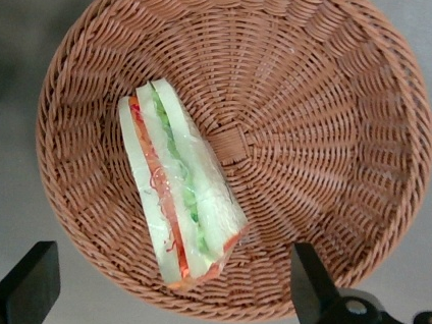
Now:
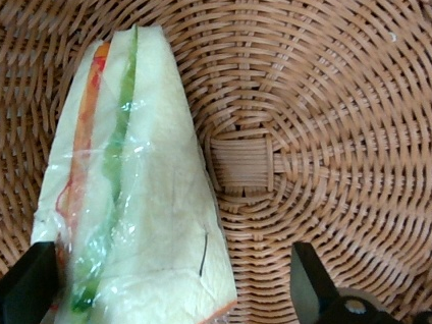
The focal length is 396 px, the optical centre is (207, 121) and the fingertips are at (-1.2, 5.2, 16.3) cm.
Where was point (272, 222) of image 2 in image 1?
[256, 174]
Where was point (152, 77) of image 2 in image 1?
[173, 106]
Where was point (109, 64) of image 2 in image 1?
[143, 106]
